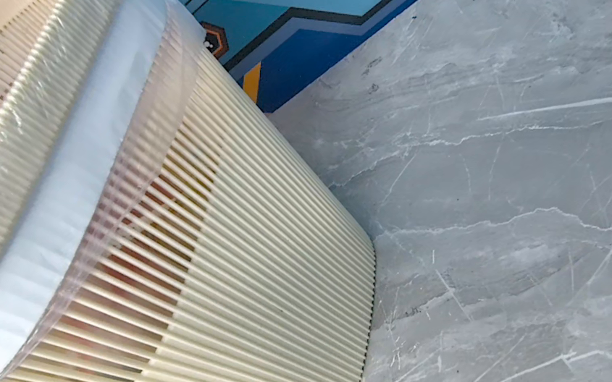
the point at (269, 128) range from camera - 33 centimeters
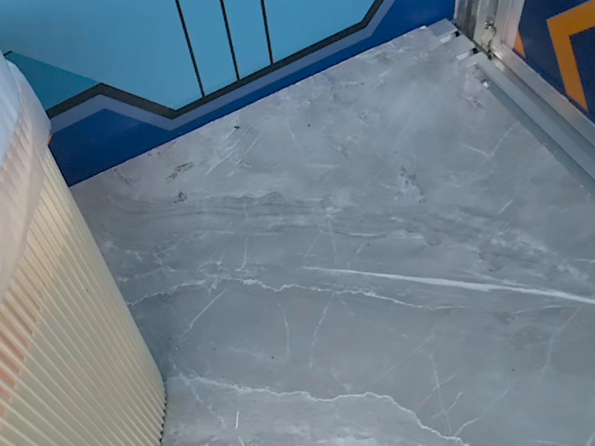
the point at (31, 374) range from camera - 19 centimeters
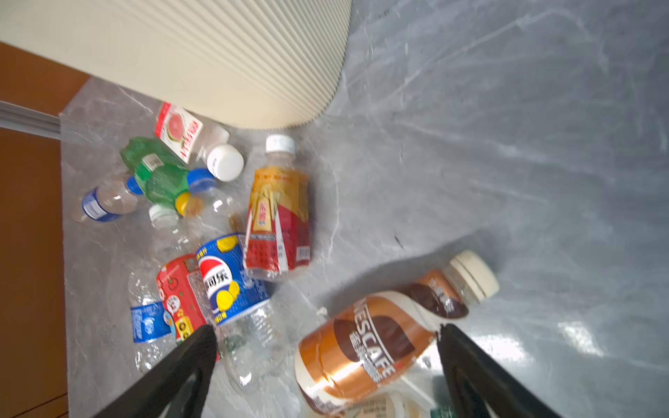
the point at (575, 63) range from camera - 17 centimeters
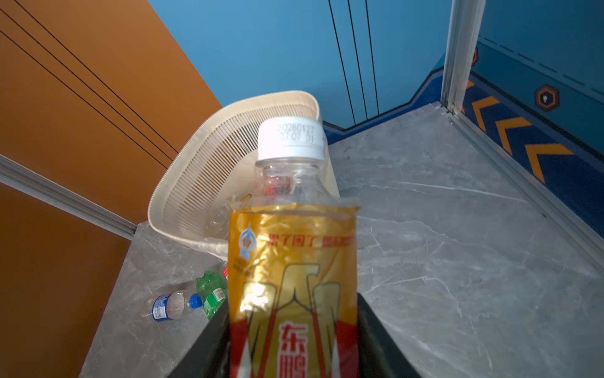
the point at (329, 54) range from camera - 51 centimeters
